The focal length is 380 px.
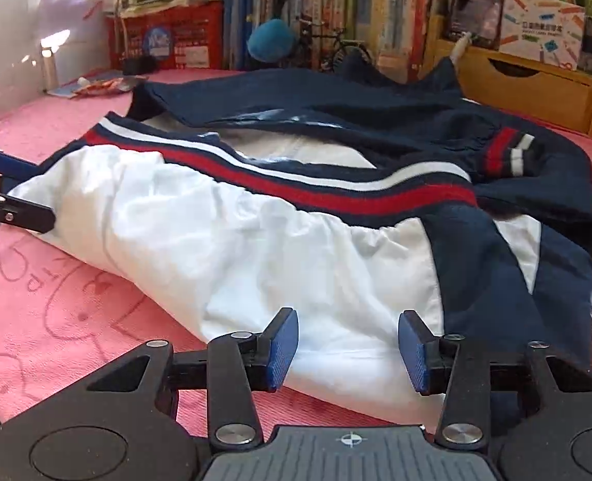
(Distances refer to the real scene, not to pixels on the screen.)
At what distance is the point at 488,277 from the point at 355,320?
6.3cm

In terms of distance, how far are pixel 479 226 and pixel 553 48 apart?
42.5 centimetres

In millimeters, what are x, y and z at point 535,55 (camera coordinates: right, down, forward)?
(321, -257, 411)

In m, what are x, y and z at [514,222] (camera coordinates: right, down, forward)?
(0.140, -0.011, 0.221)

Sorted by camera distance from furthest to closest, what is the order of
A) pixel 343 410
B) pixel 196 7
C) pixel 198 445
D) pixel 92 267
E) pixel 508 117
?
1. pixel 196 7
2. pixel 508 117
3. pixel 92 267
4. pixel 343 410
5. pixel 198 445

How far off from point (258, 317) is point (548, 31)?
0.528m

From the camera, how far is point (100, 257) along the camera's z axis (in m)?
0.198

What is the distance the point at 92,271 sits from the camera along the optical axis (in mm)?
215

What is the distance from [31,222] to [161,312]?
0.123m

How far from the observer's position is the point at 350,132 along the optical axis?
296 mm

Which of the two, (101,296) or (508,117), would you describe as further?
(508,117)

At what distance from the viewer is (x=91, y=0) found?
66.9 cm

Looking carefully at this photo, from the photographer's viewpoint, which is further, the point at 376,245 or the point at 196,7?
the point at 196,7

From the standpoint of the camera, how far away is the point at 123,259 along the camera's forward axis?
18.1 centimetres

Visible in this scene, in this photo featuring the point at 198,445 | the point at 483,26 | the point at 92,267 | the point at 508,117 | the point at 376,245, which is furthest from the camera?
the point at 483,26

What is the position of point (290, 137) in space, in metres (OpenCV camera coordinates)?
(-0.006, -0.086, 0.317)

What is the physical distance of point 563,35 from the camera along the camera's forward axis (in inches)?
14.75

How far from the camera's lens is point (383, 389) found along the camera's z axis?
0.395 feet

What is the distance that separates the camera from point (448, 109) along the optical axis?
1.156 feet

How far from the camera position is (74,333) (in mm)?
175

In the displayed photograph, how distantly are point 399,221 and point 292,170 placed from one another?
0.286 feet

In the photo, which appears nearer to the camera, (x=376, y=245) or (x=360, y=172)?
(x=376, y=245)

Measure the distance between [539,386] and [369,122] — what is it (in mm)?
318
